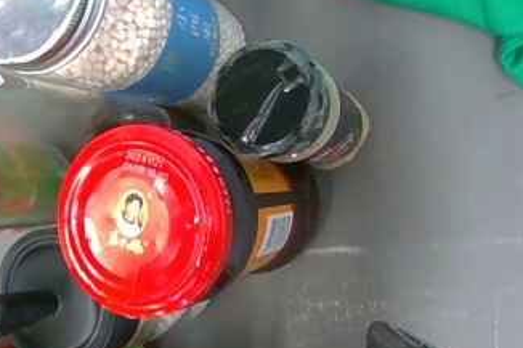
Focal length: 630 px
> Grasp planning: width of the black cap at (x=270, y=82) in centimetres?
4.1
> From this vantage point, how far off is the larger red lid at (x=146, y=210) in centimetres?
21.0
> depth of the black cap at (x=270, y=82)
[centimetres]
21.7
